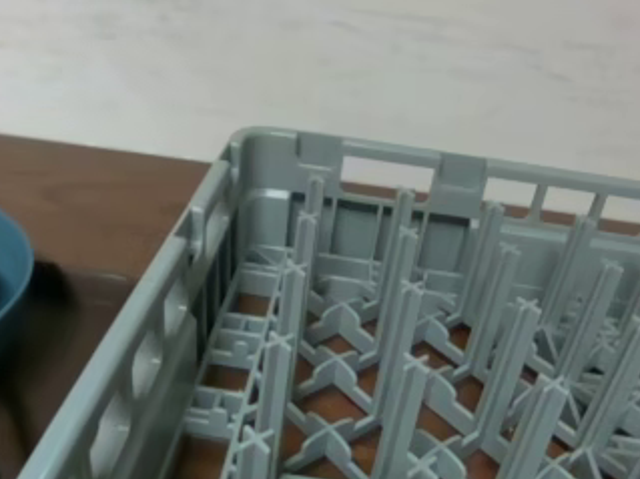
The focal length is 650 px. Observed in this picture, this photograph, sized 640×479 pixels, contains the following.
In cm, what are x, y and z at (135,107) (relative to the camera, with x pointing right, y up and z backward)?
(-17.0, 12.1, -60.3)

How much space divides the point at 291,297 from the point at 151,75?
0.363 metres

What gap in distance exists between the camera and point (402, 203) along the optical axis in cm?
38.4

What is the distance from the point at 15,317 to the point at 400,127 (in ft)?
1.256

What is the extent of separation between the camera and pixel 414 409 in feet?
0.821

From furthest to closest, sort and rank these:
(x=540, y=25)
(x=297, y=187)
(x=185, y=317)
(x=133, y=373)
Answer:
1. (x=540, y=25)
2. (x=297, y=187)
3. (x=185, y=317)
4. (x=133, y=373)

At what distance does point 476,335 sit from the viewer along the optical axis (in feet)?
1.202

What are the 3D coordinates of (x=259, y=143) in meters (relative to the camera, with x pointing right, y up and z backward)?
(-0.039, 0.062, -0.425)

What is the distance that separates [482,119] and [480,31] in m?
0.076

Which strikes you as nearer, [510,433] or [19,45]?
[510,433]

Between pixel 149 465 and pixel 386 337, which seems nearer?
pixel 149 465

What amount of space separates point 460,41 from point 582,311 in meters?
0.290

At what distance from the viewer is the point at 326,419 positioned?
0.330 metres

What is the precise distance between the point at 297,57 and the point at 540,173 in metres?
0.249

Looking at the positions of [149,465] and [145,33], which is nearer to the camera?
[149,465]

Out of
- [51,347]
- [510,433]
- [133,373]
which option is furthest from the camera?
[51,347]

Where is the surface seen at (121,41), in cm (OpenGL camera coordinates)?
(-17.4, 17.4, -57.6)

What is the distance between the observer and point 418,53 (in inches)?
22.17

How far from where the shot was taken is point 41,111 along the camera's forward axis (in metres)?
0.611

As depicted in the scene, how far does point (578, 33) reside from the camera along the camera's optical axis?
0.546m

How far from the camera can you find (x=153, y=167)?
598mm

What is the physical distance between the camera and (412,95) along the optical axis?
57.9cm

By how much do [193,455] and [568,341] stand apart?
0.212m
